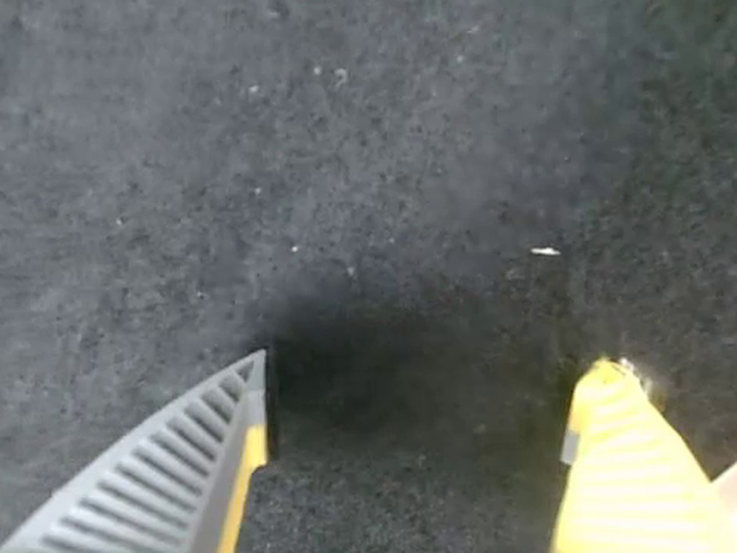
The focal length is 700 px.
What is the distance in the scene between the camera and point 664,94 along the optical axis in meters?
0.11

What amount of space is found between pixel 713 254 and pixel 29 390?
0.12 m

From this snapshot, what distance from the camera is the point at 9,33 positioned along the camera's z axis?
0.312 feet

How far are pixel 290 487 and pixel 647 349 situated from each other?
6.8cm

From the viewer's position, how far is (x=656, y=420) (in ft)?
0.38

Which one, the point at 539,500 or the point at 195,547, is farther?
the point at 539,500

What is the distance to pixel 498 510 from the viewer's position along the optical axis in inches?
5.42

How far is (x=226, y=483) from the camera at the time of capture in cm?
9.4

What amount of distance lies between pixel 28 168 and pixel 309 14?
4.8cm

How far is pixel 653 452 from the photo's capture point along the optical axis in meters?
0.11

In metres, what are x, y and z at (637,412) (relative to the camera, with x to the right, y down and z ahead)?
(0.042, 0.021, 0.115)

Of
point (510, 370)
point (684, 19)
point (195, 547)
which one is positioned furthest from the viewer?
point (510, 370)

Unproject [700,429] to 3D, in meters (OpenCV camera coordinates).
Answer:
(0.060, 0.028, 0.134)

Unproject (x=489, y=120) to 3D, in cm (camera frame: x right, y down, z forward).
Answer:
(1.8, -2.4, 10.7)

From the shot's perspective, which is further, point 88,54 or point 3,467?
point 3,467

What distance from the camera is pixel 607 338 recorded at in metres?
0.12

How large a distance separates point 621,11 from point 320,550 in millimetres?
108

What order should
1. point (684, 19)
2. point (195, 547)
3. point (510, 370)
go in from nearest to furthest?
1. point (195, 547)
2. point (684, 19)
3. point (510, 370)

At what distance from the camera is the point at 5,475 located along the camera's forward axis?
124 millimetres

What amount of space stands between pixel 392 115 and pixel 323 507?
0.07 m

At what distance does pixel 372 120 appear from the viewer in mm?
105

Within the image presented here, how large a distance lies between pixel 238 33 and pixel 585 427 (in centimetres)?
8.1

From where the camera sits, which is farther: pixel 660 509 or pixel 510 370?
pixel 510 370
